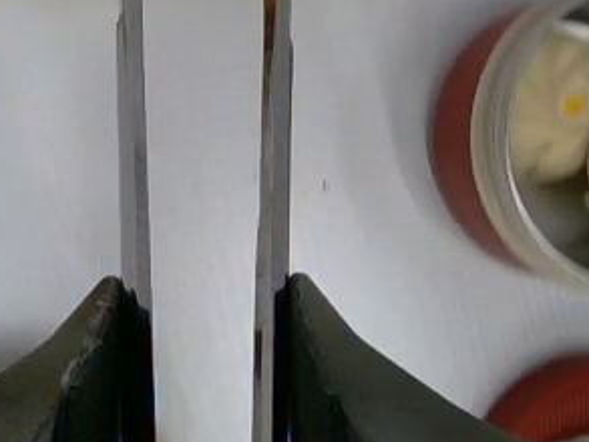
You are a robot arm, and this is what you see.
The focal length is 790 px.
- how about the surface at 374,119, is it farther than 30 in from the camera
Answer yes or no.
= no
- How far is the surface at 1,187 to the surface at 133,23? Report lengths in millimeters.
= 78
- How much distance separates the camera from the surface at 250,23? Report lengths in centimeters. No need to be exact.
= 30
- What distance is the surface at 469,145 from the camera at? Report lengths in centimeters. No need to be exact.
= 30
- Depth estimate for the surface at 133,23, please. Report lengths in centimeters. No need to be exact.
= 29
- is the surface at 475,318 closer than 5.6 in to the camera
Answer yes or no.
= no
